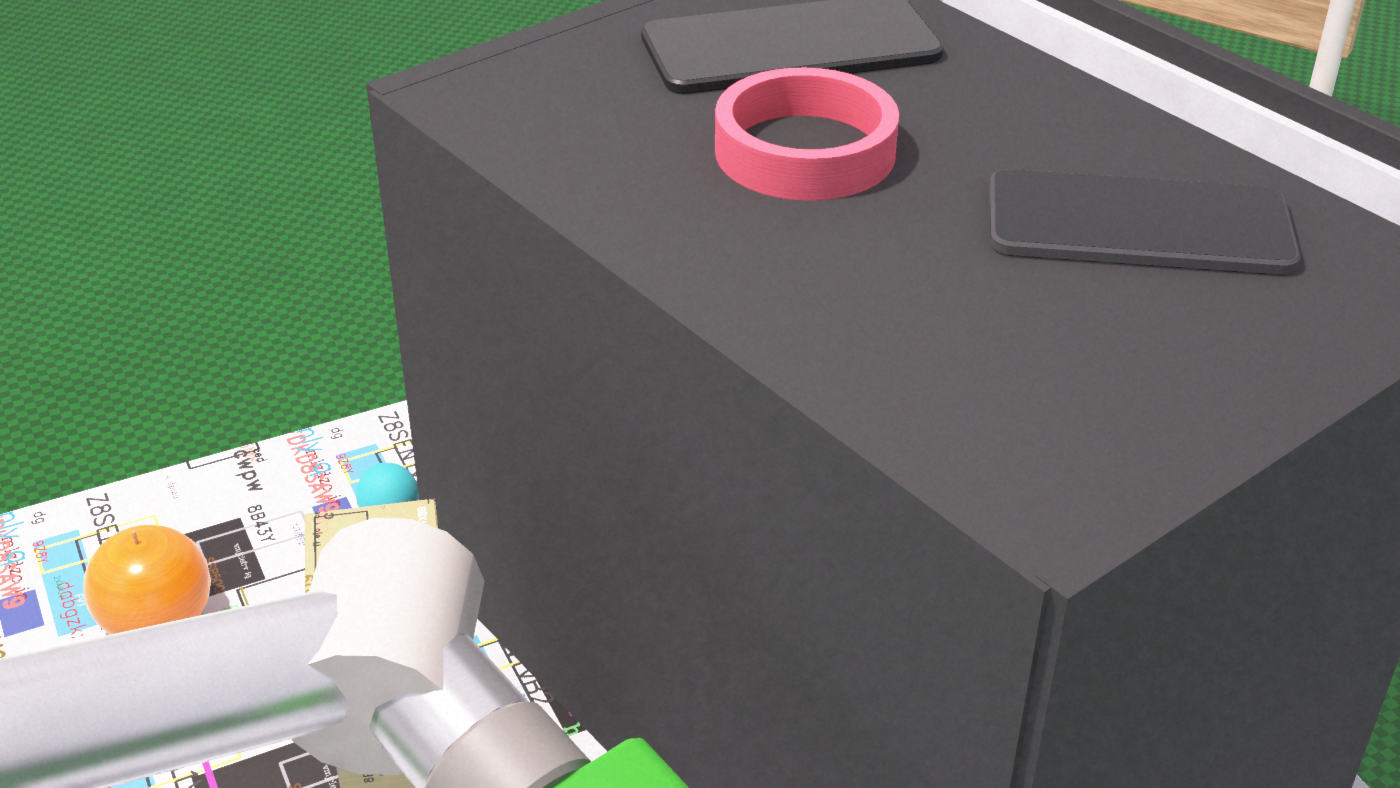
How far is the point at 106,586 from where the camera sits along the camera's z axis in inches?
42.40

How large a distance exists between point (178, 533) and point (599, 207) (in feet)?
1.374

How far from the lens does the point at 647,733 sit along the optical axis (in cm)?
99.4

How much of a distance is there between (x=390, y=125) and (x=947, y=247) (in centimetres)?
31.5

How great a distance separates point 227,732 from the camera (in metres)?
0.722

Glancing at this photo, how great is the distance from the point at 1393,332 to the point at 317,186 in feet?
7.551

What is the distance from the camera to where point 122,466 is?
2312 millimetres

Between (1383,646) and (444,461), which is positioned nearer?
(1383,646)

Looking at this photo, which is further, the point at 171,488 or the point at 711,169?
the point at 171,488

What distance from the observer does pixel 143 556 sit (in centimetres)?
108.3

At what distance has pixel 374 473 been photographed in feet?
3.894

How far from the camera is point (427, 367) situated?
40.86 inches

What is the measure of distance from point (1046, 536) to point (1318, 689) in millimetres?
301

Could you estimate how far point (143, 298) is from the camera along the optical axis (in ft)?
8.569

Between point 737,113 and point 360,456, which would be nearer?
point 737,113

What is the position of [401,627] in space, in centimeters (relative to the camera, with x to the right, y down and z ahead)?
(-12.8, 10.0, 75.3)

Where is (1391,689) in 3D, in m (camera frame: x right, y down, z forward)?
(0.796, 0.340, 2.015)

